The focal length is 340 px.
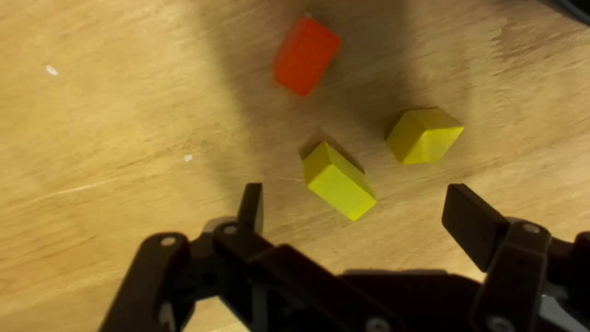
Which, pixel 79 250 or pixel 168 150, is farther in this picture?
pixel 79 250

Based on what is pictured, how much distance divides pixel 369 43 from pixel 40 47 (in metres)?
0.157

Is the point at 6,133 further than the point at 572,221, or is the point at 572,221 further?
the point at 572,221

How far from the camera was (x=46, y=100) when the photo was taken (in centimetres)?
17.1

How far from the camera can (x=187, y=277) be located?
4.24 inches

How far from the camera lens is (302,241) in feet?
0.748

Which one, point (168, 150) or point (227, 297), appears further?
point (168, 150)

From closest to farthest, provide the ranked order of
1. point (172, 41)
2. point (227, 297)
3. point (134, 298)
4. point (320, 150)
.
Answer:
1. point (134, 298)
2. point (227, 297)
3. point (172, 41)
4. point (320, 150)

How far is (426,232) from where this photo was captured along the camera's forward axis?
23.1cm

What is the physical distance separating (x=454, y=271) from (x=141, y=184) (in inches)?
8.98

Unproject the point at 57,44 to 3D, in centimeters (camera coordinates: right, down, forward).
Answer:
(-11.2, -5.8, 15.9)

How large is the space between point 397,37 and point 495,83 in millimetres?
62

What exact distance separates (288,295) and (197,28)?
0.132 meters

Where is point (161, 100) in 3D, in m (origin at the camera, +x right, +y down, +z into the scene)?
(-0.070, -0.035, 0.175)

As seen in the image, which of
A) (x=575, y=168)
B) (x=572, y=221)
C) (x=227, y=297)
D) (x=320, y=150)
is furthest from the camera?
(x=572, y=221)

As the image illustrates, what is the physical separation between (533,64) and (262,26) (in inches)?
5.62

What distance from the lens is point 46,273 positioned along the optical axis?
22.7 centimetres

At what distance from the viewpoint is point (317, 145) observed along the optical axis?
7.61 inches

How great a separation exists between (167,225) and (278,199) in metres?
0.073

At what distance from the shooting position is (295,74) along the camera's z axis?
0.139 m

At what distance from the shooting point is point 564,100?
0.189m

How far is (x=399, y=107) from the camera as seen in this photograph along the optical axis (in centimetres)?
18.5

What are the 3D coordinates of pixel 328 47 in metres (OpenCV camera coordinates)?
(0.013, -0.048, 0.134)
